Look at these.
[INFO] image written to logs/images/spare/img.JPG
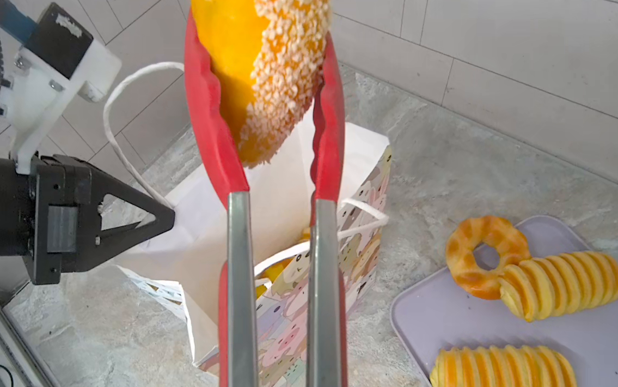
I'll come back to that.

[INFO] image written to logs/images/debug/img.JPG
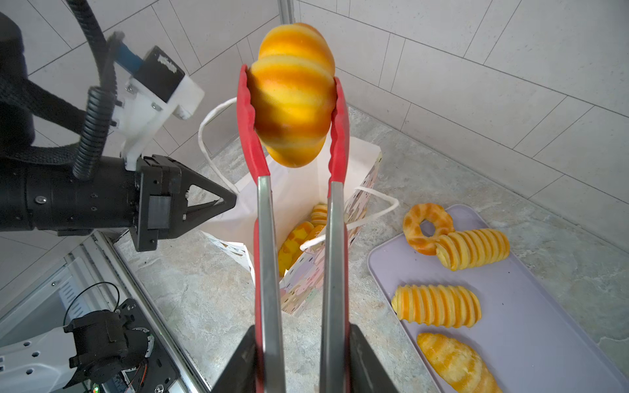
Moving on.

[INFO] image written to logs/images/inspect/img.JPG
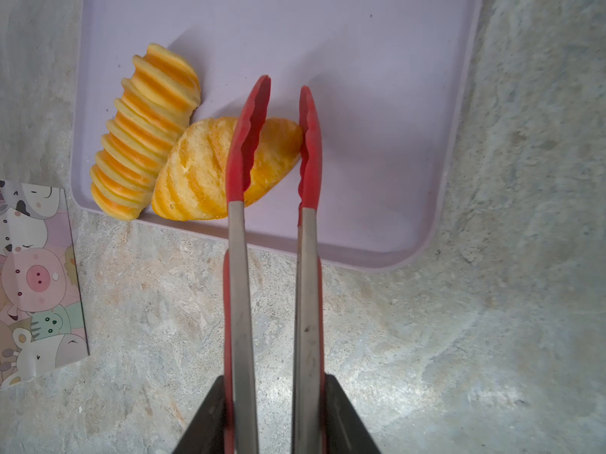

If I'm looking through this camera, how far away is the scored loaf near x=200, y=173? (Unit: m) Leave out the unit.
0.166
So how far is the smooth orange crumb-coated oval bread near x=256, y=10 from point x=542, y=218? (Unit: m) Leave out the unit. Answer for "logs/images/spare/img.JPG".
0.541
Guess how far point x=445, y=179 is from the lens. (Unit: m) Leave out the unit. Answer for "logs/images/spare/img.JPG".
0.590
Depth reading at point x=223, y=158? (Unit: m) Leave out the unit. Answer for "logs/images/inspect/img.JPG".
0.165
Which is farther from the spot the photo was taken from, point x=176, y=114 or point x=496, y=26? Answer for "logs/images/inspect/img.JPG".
point x=176, y=114
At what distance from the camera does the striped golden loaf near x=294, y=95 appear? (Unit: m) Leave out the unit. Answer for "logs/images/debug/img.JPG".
0.118
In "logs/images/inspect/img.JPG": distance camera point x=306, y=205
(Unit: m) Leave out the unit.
0.124
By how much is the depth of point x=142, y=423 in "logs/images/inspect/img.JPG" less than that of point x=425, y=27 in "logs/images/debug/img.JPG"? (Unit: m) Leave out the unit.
0.193
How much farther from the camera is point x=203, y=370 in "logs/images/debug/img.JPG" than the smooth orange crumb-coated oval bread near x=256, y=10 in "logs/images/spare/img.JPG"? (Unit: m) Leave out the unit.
0.307
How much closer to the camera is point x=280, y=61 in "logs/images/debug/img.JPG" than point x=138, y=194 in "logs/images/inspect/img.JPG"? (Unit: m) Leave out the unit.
0.103
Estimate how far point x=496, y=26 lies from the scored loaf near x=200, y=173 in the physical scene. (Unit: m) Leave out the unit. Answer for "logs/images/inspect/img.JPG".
0.184
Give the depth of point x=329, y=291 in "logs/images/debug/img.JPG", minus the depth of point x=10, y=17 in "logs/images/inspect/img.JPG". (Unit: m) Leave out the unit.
-0.293
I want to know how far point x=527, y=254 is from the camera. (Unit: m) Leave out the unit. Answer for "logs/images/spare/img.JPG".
0.482
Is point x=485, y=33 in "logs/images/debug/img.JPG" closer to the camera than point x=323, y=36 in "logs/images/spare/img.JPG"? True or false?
false
